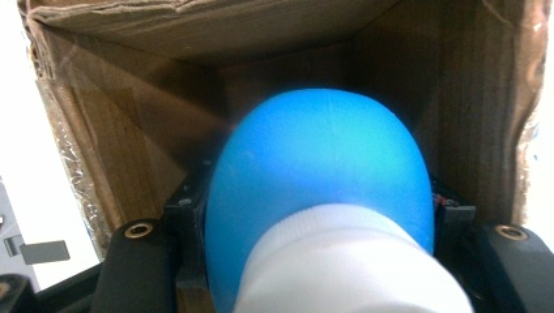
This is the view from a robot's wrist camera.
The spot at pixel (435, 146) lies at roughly 3.3 in from the camera.
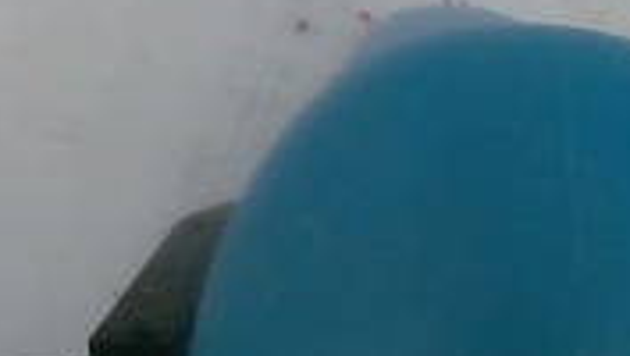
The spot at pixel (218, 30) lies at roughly 8.3 in from the camera.
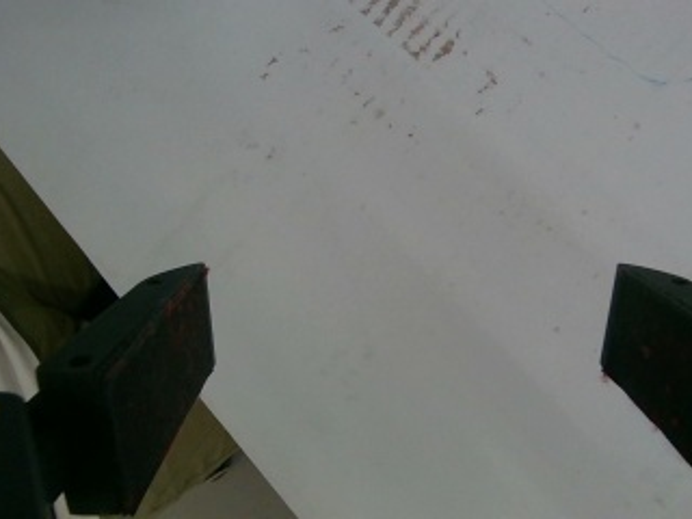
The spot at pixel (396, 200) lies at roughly 9.5 in from the camera.
